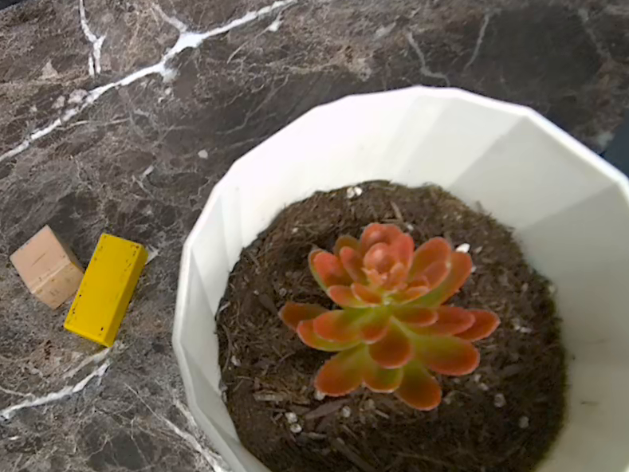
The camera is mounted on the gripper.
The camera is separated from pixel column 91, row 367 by 286 millimeters.
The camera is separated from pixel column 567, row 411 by 200 millimeters.
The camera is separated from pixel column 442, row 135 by 209 millimeters.
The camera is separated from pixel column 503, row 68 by 354 millimeters.
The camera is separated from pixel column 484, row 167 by 215 millimeters.
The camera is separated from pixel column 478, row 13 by 371 millimeters.
